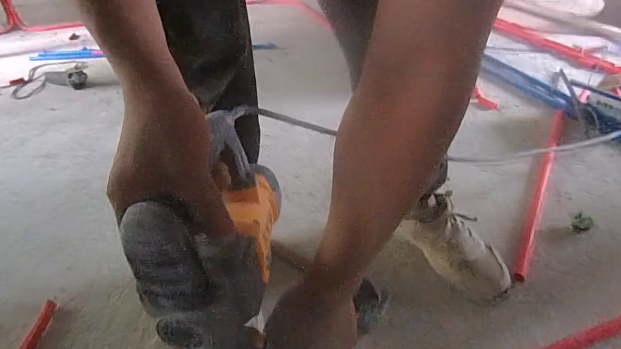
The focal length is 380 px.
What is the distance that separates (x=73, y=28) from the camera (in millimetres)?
2340

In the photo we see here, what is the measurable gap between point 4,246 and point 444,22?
1058 millimetres

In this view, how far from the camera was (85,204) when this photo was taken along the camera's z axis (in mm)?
963

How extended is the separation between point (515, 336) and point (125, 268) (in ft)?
2.43

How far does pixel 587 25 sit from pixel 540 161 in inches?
52.09

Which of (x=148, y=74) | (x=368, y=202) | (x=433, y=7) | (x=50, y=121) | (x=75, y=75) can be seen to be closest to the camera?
(x=433, y=7)

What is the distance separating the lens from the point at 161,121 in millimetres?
274

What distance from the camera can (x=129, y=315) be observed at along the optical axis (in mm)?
694

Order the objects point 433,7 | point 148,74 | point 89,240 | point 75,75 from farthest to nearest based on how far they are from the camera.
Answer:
point 75,75 → point 89,240 → point 148,74 → point 433,7

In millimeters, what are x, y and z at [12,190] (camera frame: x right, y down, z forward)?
(-846, 45, 1025)

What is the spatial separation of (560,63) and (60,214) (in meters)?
1.78

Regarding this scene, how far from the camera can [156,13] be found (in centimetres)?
30.7

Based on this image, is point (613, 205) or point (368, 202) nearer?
point (368, 202)

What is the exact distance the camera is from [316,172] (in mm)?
1050

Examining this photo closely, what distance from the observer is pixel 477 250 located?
2.366 feet

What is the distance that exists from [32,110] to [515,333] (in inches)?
64.93

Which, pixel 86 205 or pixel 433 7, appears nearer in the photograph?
pixel 433 7

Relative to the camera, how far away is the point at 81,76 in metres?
1.47

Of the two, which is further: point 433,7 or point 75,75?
point 75,75

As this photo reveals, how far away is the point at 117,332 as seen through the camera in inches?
26.47

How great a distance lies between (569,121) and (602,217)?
0.36 meters

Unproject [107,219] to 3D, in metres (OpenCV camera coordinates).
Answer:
(-0.493, 0.109, 0.890)

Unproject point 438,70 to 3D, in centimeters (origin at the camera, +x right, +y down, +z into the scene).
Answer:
(8.9, -7.3, 26.6)
